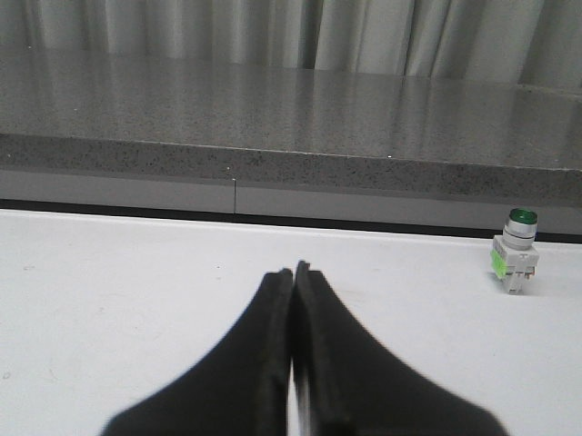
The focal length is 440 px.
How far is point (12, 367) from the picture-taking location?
1.074 feet

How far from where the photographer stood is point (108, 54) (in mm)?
1048

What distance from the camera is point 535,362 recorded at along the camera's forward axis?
36.3cm

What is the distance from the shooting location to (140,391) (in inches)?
12.42

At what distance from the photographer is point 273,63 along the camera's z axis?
105.0 cm

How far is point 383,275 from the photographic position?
0.465 meters

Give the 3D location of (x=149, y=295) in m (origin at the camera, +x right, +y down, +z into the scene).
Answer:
(-0.131, 0.090, 0.411)

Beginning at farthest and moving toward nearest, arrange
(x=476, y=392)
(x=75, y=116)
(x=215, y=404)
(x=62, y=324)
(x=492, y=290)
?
1. (x=75, y=116)
2. (x=492, y=290)
3. (x=62, y=324)
4. (x=476, y=392)
5. (x=215, y=404)

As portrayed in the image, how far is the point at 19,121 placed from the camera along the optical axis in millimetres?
545

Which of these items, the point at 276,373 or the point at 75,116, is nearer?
the point at 276,373

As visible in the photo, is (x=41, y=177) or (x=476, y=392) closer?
(x=476, y=392)

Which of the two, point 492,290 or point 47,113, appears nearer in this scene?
point 492,290

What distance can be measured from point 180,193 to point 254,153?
106mm

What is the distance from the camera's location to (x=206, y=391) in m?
0.065

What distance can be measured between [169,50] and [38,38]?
31.2 centimetres

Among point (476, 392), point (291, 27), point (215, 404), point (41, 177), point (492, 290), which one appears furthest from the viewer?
point (291, 27)

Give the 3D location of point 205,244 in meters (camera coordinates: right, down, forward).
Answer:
(-0.096, 0.053, 0.499)

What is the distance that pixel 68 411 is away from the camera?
298 millimetres

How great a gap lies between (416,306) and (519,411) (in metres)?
0.122

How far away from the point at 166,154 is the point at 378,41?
26.41 inches

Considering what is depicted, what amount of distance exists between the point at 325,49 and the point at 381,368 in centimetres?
100.5

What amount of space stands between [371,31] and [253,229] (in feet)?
2.154

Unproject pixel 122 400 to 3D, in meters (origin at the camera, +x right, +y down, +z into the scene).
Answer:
(-0.116, 0.139, 0.308)
